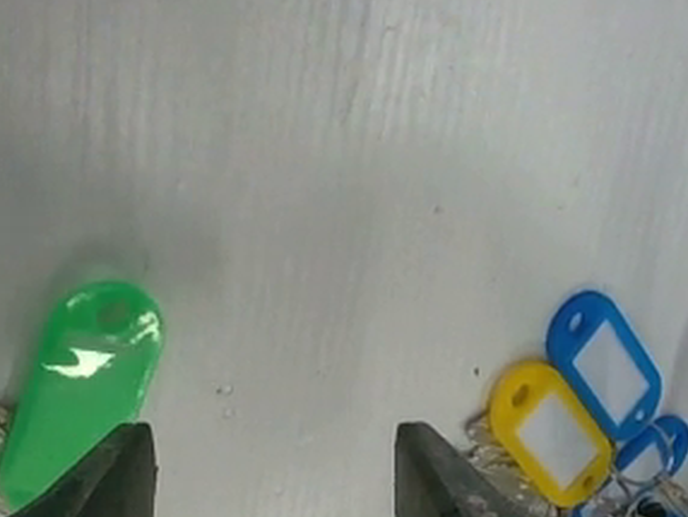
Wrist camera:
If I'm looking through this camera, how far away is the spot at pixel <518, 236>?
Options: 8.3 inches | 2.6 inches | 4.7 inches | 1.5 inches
8.3 inches
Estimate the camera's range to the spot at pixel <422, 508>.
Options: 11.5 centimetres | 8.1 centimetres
11.5 centimetres
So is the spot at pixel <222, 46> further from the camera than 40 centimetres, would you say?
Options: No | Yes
No
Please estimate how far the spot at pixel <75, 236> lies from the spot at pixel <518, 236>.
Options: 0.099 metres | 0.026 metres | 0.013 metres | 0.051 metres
0.099 metres
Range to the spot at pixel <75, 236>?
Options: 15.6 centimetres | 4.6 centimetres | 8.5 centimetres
15.6 centimetres
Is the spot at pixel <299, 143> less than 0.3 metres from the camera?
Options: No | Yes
Yes
